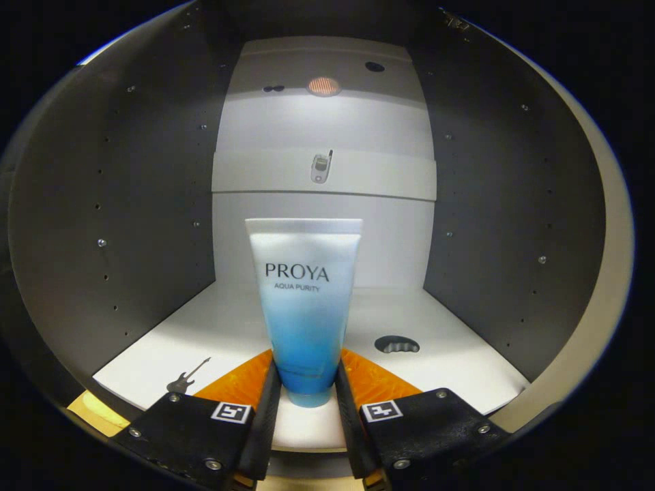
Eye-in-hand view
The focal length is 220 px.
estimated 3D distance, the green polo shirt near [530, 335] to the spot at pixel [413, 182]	No green polo shirt visible.
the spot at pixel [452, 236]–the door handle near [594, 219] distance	Door handle not visible.
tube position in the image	[305, 307]
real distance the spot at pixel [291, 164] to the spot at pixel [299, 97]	14 centimetres.
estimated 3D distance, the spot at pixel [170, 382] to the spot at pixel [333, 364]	13 centimetres.
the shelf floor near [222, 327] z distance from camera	20 centimetres.
